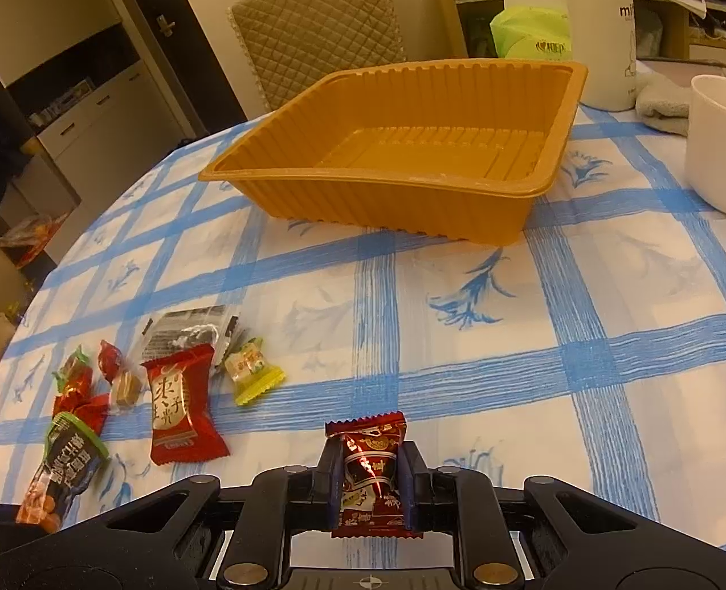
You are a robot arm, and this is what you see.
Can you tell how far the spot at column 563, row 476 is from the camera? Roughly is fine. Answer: 15 centimetres
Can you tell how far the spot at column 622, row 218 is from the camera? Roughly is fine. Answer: 25 centimetres
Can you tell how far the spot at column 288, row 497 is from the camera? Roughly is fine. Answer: 8 centimetres
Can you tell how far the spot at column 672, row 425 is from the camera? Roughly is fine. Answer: 15 centimetres
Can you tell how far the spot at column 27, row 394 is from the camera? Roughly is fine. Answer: 33 centimetres
